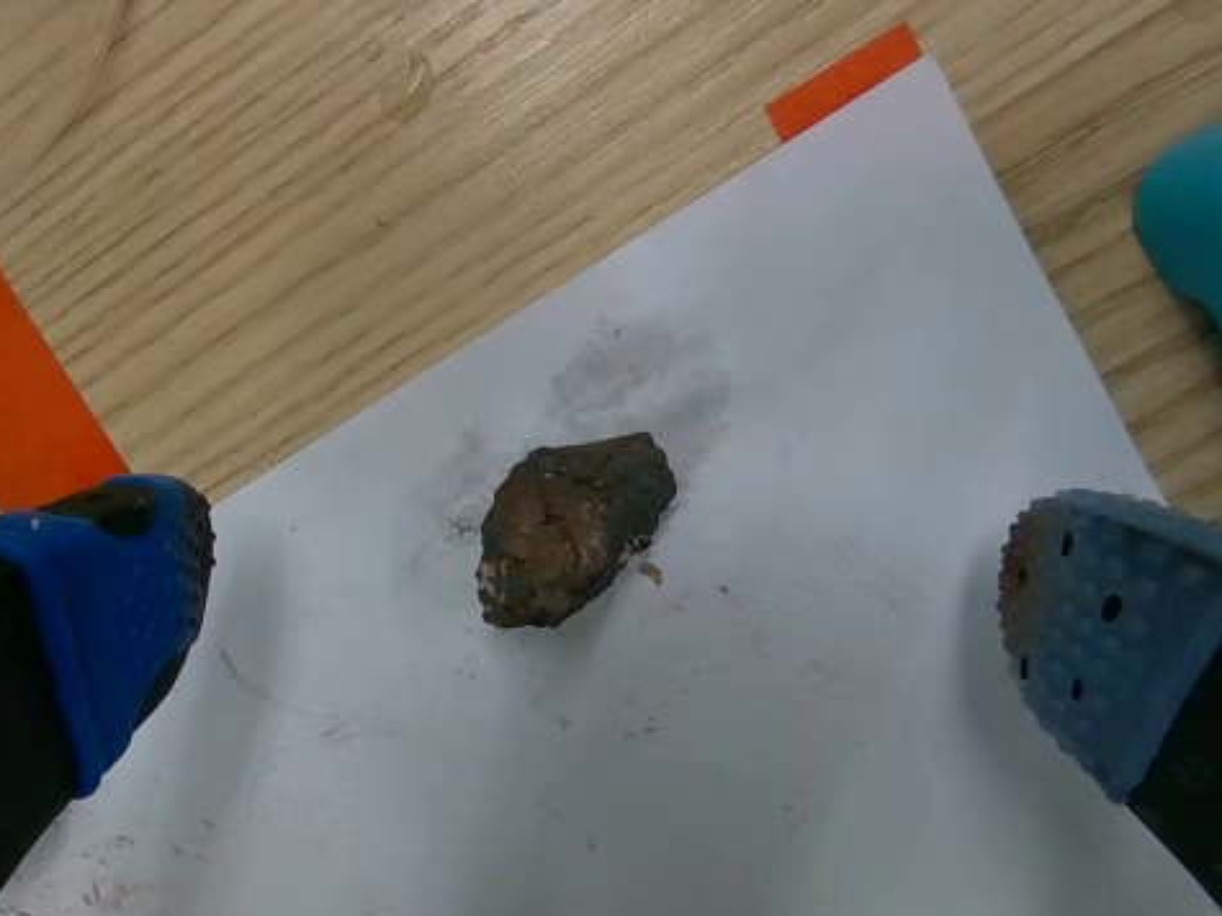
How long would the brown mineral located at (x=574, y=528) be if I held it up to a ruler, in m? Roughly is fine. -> 0.03 meters.
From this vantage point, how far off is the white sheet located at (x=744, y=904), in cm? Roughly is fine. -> 14 centimeters.
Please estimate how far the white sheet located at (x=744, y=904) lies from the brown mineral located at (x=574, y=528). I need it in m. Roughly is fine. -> 0.06 meters.
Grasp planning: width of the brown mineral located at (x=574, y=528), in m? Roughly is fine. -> 0.02 meters.
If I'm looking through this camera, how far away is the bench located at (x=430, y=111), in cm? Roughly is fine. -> 13 centimeters.
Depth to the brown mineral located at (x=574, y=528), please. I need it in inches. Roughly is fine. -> 5 inches.
